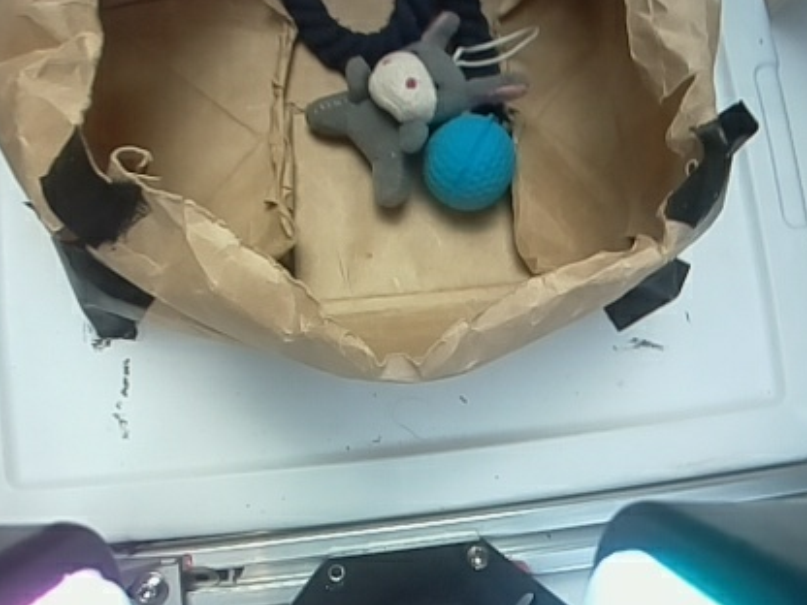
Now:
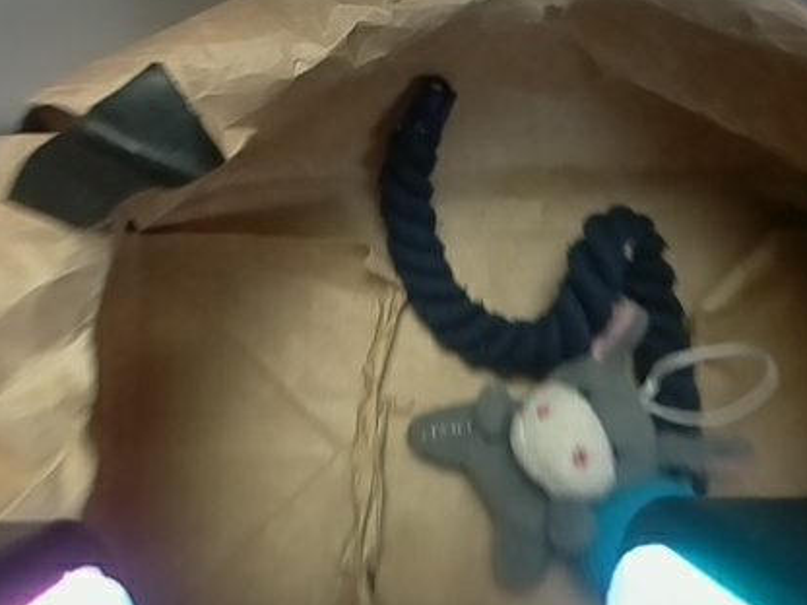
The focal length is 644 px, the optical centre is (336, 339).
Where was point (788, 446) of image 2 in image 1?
[571, 108]
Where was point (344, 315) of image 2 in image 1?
[254, 48]
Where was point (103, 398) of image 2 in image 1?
[88, 121]
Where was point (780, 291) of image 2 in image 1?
[554, 5]
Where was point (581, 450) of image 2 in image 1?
[411, 79]
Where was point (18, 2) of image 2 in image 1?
out of view
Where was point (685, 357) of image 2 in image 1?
[487, 44]
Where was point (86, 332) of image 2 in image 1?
out of view
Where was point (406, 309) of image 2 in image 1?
[298, 42]
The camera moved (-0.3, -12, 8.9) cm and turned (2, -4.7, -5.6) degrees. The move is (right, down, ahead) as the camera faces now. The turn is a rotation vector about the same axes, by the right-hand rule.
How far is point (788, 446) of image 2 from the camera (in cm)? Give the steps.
In image 1: (571, 108)
Lens distortion: too large to triangulate
Depth ≈ 19.9 cm
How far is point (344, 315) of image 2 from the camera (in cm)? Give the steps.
In image 1: (254, 48)
Lens distortion: small
Corrected for the turn = (254, 48) rotated by (-2, 4.7, 5.6) degrees = (335, 72)
Shift in y = 72 − 315 = -243 px
Pixels from centre = 72 − 339 = -267 px
Depth = (focal length × move down − pixels from centre × move ahead) / shift = (644 × (-12) − (-267) × 8.9) / (-243) = (-7728 − (-2376.3)) / (-243) = -5351.7 / (-243) = 22.0 cm
